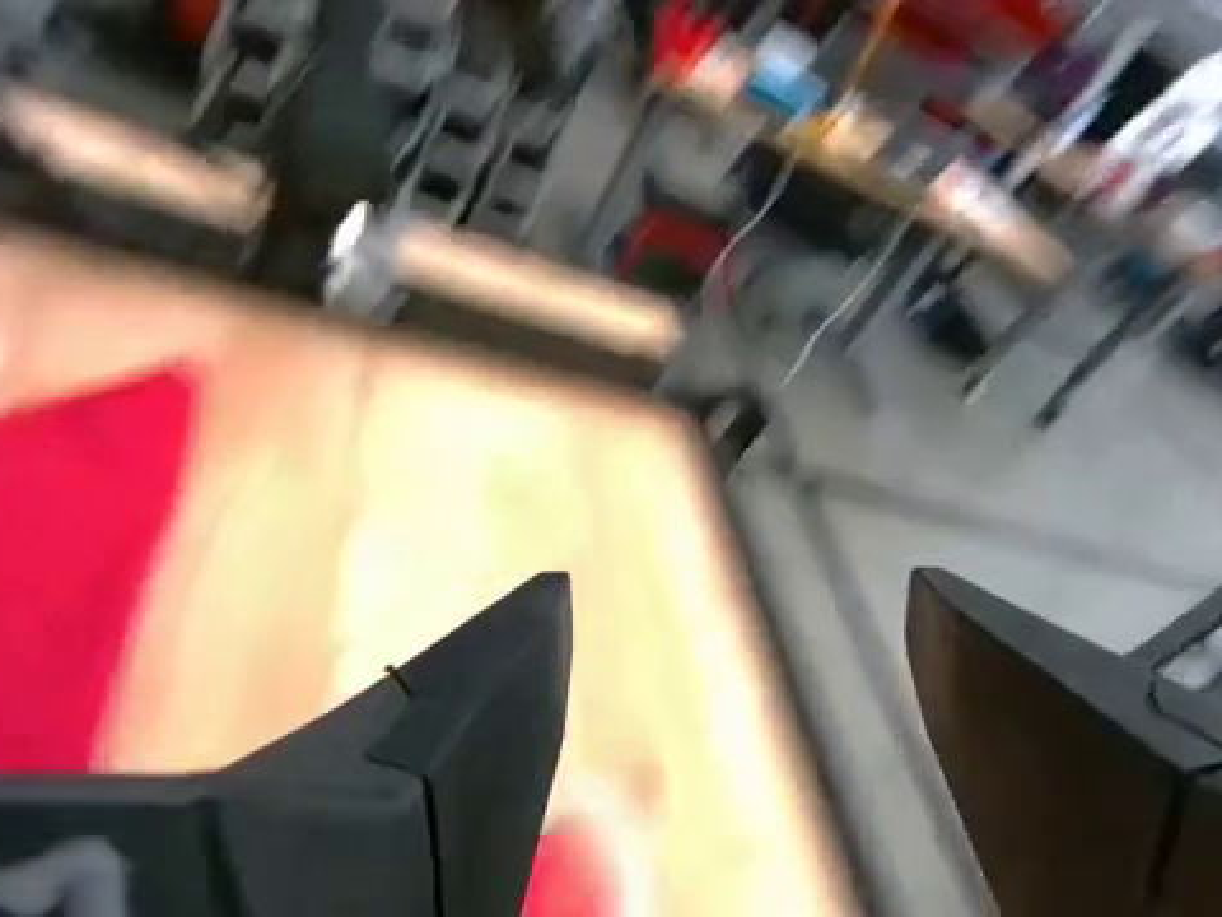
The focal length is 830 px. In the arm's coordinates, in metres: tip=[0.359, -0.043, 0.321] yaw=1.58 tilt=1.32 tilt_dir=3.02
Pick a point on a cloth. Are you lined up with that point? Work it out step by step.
Cloth: pixel (1, 518)
Spot straight below the gripper: below the picture
Gap right in the picture ≈ -0.219 m
Gap up in the picture ≈ 0.230 m
Picture right, in the arm's axes = (cos(yaw), sin(yaw)) = (cos(1.58), sin(1.58)) = (-0.009, 1.000)
Picture up, in the arm's axes = (-sin(yaw), cos(yaw)) = (-1.000, -0.009)
Move = gap right * picture right + gap up * picture up = -0.219 * (-0.009, 1.000) + 0.230 * (-1.000, -0.009) = (-0.228, -0.221) m
Goal = tip + move = (0.359, -0.043) + (-0.228, -0.221) = (0.131, -0.264) m
Distance to move = sqrt((-0.228)^2 + (-0.221)^2) = 0.318 m
Lined up (within 0.02 m)? 0.318 >= 0.02, so no
